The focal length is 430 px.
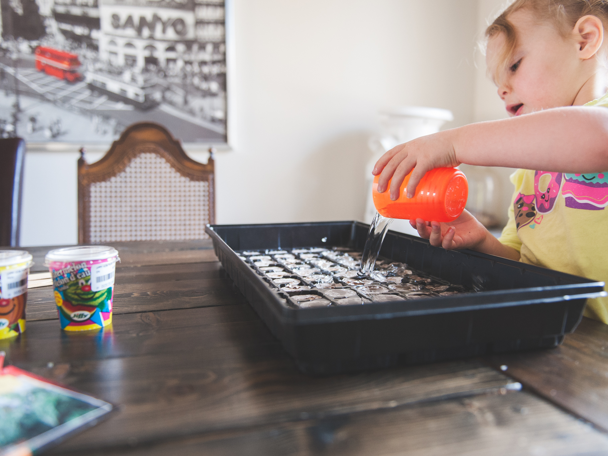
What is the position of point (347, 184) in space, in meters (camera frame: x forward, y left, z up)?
(2.50, -0.25, 0.25)

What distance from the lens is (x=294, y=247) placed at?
102cm

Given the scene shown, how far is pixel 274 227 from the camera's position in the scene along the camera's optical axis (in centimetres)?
101

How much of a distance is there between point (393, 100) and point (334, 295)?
2180 mm

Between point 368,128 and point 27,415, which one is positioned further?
point 368,128

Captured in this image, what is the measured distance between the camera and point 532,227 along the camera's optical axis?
92 centimetres

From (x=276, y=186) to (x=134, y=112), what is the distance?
2.66 feet

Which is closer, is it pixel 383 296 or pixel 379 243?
pixel 383 296

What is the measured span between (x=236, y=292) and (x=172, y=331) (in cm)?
18

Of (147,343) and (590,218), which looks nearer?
(147,343)

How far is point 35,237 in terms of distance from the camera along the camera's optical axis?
2.15m

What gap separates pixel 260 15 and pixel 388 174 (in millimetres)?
1950

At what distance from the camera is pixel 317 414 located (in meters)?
0.36

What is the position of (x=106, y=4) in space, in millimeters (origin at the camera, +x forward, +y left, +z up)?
(2080, 946, 1074)

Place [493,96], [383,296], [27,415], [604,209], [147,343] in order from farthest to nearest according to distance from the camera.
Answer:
1. [493,96]
2. [604,209]
3. [383,296]
4. [147,343]
5. [27,415]

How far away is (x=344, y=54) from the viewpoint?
2440mm

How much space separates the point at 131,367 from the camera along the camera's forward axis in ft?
1.45

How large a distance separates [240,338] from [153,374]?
0.12 metres

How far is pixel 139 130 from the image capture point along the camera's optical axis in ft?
5.28

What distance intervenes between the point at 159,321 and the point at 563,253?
0.75 meters

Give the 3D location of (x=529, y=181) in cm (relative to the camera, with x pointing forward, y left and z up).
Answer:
(99, -52, 11)

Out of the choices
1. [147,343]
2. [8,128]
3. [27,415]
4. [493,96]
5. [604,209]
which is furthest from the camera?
[493,96]

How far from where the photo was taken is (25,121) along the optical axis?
2.03 meters
